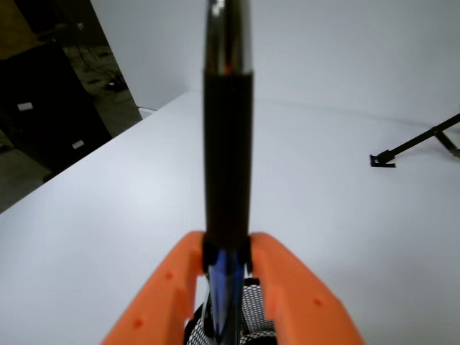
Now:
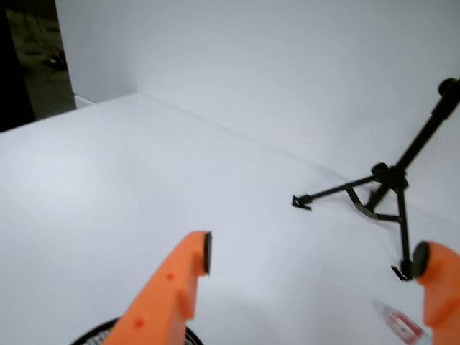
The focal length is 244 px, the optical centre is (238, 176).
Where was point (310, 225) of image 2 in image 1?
[396, 182]
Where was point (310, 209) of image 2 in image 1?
[394, 165]
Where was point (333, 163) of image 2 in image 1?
[411, 110]
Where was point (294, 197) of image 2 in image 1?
[371, 156]
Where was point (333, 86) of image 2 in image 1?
[396, 21]
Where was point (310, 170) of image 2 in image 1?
[385, 124]
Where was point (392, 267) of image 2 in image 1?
out of view
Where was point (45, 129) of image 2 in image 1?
[125, 141]
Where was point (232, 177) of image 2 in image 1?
[297, 148]
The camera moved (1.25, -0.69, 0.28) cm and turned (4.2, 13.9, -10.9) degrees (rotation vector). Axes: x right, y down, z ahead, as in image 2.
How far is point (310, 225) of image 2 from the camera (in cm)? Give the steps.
Match in image 1: (396, 182)
Lens distortion: small
With the camera's turn undone = (396, 182) rotated by (-4.2, -13.9, 10.9) degrees = (318, 220)
Shift in x = 318 − 310 = 8 px, too small to triangulate
Depth by eye ≈ 36.2 cm
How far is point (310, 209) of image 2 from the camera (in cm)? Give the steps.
Match in image 1: (394, 165)
Lens distortion: small
With the camera's turn undone = (394, 165) rotated by (-4.2, -13.9, 10.9) degrees = (319, 204)
Shift in x = 319 − 310 = 9 px, too small to triangulate
Depth by eye ≈ 38.8 cm
